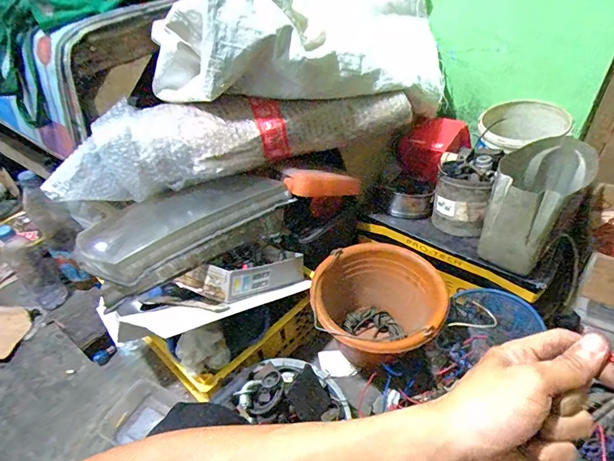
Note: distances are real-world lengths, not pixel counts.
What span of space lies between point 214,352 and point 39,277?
21.51 inches

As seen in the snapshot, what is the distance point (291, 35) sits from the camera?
24.73 inches

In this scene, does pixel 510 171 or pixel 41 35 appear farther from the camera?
pixel 510 171

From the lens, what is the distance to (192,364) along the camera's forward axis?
2.081ft

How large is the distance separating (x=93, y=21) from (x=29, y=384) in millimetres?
698

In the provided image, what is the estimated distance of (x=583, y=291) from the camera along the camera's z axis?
793 mm

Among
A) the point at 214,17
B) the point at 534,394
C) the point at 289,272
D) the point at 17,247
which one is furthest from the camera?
the point at 17,247

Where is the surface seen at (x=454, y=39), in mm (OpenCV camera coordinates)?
(359, -465, 971)

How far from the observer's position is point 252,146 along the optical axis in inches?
28.39

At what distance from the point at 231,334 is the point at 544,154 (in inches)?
27.58

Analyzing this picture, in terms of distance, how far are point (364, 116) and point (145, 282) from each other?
19.63 inches

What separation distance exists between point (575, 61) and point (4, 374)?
137.0 centimetres

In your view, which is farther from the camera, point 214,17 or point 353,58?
point 353,58

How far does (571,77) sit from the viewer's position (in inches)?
34.42

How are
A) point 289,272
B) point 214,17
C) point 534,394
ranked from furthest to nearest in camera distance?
point 289,272 → point 214,17 → point 534,394

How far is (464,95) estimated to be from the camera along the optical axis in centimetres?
100.9

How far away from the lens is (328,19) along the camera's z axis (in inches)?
34.05

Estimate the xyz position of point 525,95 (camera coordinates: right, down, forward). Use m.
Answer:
(0.520, -0.322, 0.949)

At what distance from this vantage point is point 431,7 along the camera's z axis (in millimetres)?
943

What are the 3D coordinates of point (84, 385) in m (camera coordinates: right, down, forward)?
(-0.442, 0.308, 0.794)

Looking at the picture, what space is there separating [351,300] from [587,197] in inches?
23.25

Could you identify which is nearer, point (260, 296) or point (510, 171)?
point (260, 296)

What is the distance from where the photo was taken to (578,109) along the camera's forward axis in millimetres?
885
